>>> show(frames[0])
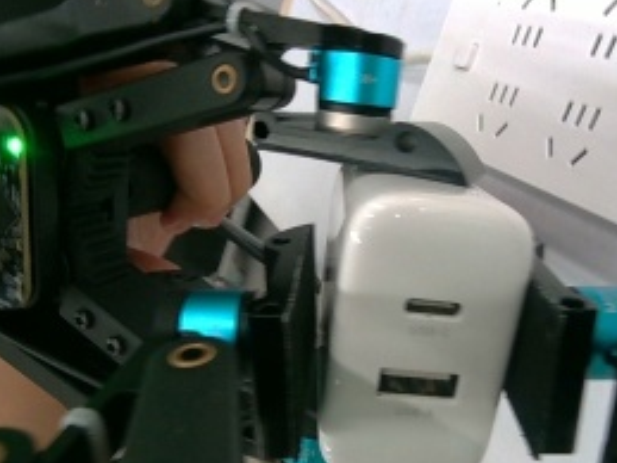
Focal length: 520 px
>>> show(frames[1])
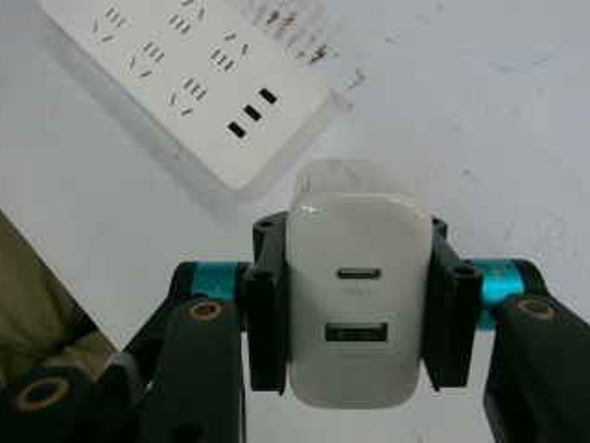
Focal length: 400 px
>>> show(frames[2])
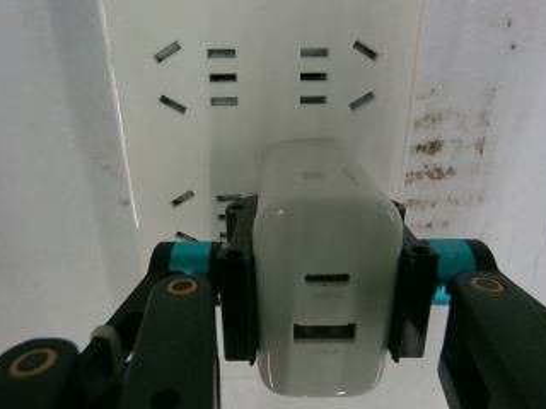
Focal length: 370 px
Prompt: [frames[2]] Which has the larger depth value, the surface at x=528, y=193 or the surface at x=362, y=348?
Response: The surface at x=528, y=193.

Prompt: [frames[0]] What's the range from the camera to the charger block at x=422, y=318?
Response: 61 millimetres.

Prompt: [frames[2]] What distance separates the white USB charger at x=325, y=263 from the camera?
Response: 74 millimetres.

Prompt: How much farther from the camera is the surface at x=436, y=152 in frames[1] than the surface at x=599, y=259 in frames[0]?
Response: 49 millimetres.

